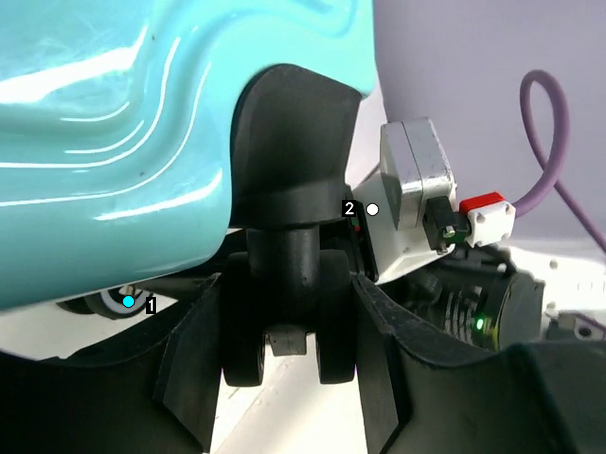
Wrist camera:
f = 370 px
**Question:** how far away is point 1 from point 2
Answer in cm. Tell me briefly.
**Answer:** The segment joining point 2 and point 1 has a length of 19.9 cm.

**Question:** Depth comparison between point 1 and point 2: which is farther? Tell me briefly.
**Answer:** Given point 1 and point 2, the farther one from the lens is point 1.

